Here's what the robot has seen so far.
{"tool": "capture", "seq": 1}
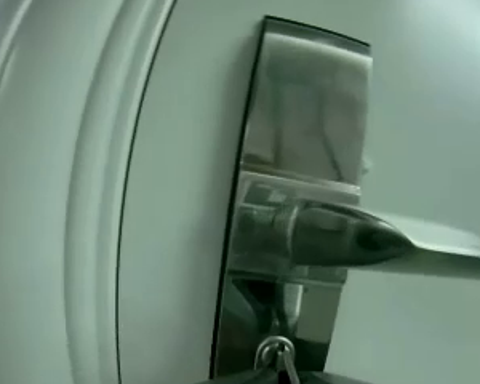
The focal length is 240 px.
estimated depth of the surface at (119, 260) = 12.1 cm
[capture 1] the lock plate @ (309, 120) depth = 12.6 cm
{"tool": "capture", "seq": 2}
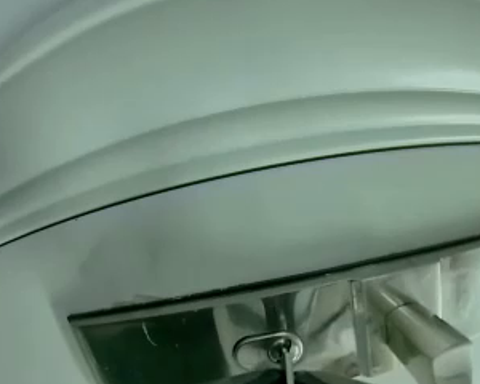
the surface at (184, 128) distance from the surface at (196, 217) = 4.1 cm
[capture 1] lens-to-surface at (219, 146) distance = 12.6 cm
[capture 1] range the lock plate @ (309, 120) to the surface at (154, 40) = 9.8 cm
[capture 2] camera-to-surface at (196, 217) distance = 11.6 cm
